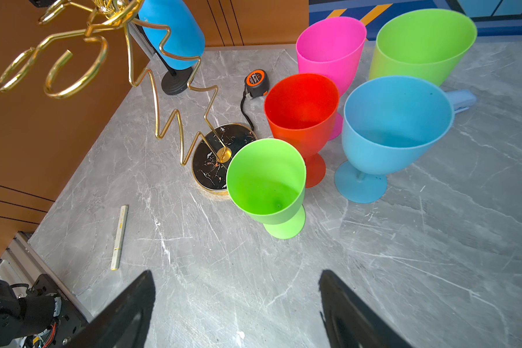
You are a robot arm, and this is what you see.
**how far ahead of the gripper tips is the tape measure seen at (256, 81) along its axis
Round it.**
about 17 inches

**With depth held fixed, what translation aligns the gripper with the tape measure seen at (256, 81)? Round it.**
right: 2 inches and up: 2 inches

